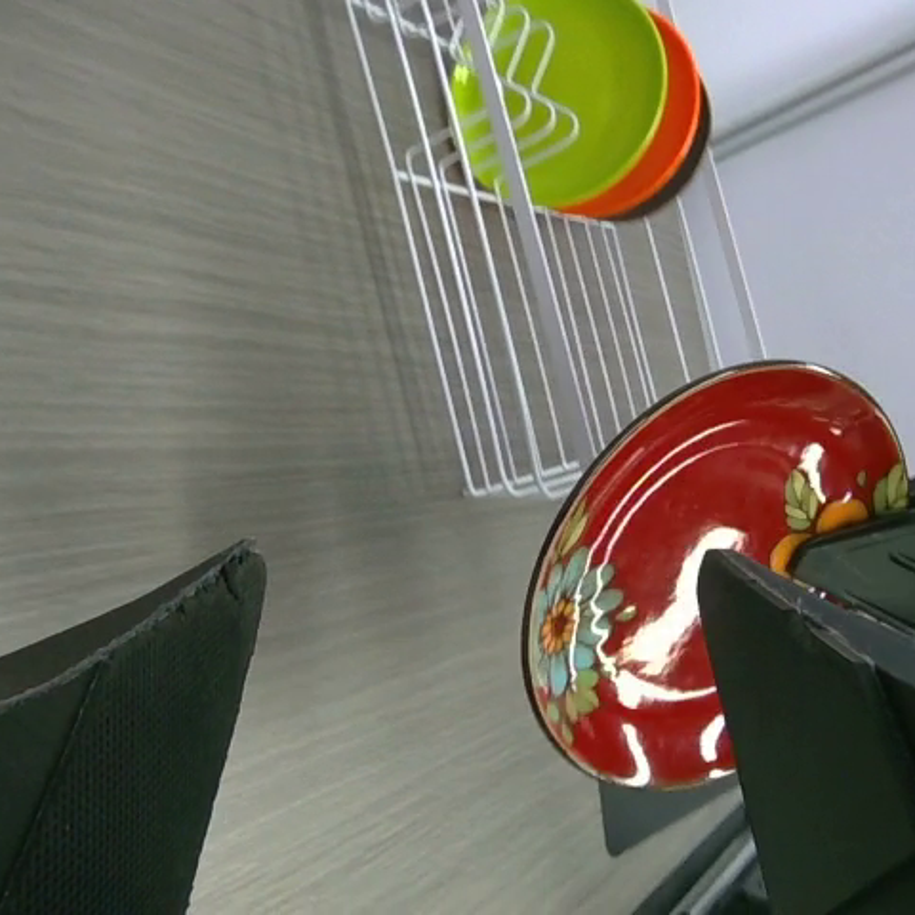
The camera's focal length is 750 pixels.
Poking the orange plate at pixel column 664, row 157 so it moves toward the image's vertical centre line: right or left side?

Right

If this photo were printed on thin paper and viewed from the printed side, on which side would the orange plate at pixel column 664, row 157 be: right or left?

Right

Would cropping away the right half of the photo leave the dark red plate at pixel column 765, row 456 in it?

No

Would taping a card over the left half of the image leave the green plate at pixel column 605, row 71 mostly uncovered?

Yes

